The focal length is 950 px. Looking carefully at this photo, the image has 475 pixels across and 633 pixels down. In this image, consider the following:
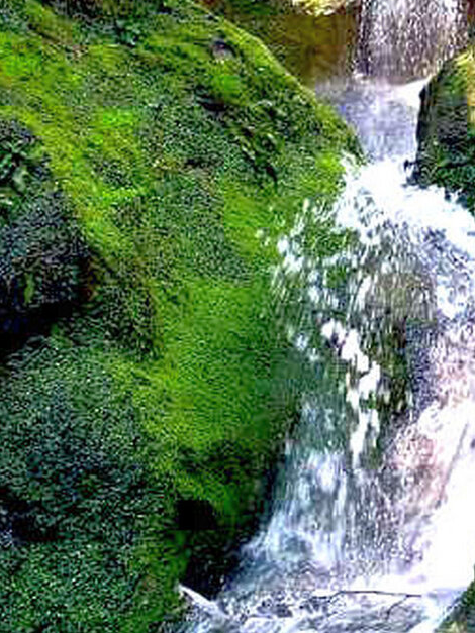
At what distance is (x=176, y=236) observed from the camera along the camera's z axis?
20.6 feet

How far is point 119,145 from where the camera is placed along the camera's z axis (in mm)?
6594

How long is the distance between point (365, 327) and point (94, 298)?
6.28 feet

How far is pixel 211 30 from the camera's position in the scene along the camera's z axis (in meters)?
8.42

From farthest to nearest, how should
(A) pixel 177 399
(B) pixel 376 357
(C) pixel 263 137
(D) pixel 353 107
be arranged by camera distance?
(D) pixel 353 107
(C) pixel 263 137
(B) pixel 376 357
(A) pixel 177 399

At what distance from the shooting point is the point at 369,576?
16.9 ft

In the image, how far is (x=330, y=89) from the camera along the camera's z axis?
14085 mm

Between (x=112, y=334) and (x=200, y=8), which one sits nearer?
(x=112, y=334)

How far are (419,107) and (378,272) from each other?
4251mm

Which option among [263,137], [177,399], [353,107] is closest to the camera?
[177,399]

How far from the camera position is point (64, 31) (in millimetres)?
7434

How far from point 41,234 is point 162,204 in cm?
122

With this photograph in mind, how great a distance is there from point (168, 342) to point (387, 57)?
9331 mm

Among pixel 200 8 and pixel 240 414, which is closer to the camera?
pixel 240 414

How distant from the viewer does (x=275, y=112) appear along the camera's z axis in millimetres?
7925

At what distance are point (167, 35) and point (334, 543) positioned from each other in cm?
467

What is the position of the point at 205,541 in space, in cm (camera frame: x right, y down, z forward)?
(-16, 115, 487)

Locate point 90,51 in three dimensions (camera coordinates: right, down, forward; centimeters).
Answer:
(-111, -201, 744)

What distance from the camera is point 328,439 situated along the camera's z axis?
570cm

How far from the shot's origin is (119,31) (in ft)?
25.8

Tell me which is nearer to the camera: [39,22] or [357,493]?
[357,493]

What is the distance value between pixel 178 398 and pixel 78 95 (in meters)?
2.64

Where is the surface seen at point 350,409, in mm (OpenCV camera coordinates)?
(703, 580, 5892)
